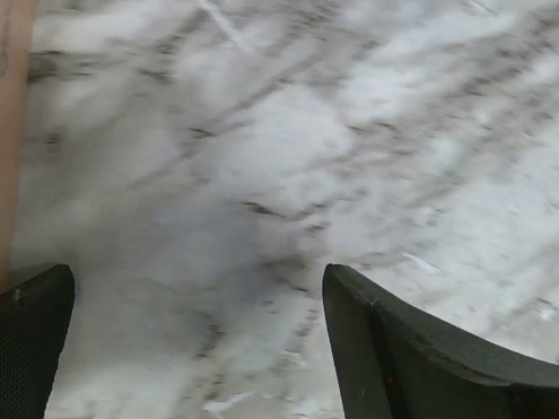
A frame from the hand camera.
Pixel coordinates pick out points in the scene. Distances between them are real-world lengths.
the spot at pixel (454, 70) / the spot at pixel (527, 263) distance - 0.081 m
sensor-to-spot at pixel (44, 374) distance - 0.117 m
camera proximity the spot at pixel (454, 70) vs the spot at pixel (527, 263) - the spot at pixel (454, 70)
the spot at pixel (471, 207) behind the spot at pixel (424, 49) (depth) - 0.025 m
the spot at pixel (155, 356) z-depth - 0.164 m
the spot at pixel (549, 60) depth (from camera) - 0.164 m
